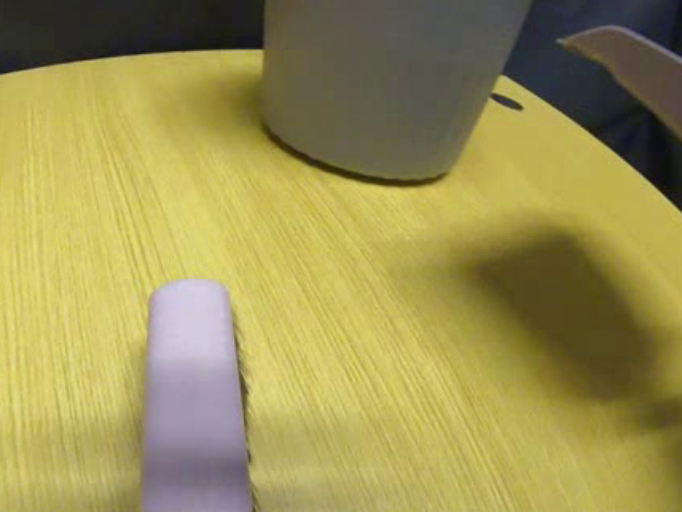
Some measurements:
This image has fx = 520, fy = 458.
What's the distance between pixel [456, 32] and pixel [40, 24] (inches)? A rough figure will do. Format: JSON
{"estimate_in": 17}
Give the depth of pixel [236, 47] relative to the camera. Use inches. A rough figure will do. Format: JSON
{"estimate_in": 23}
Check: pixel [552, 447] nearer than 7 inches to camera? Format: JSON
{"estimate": false}
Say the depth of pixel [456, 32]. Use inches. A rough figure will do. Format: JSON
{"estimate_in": 11}
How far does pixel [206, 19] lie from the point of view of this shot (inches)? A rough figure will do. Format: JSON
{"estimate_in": 21}
